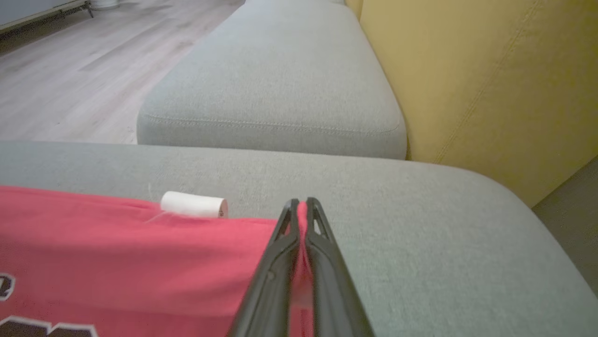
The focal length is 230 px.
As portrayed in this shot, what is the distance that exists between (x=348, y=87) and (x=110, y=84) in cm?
135.8

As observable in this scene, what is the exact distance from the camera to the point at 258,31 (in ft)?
2.19

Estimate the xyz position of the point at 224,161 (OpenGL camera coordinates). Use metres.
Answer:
(-0.098, 0.034, -0.303)

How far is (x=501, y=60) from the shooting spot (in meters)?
0.30

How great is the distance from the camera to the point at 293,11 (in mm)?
883

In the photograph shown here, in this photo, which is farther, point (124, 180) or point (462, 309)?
point (124, 180)

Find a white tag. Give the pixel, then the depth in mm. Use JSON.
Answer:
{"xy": [194, 205], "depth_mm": 141}

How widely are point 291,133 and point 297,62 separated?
0.22 metres

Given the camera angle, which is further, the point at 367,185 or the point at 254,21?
the point at 254,21

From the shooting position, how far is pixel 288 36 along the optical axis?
2.110ft

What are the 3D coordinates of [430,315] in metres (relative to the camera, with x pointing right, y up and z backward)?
(0.105, -0.102, -0.180)

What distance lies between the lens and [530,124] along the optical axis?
1.100 feet

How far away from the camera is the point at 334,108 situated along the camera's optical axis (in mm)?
437

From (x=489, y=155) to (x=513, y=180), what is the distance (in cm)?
9.4

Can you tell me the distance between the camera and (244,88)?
1.493 feet

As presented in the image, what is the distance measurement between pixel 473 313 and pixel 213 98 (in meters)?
0.49

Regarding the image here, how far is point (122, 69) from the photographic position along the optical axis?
1307 mm
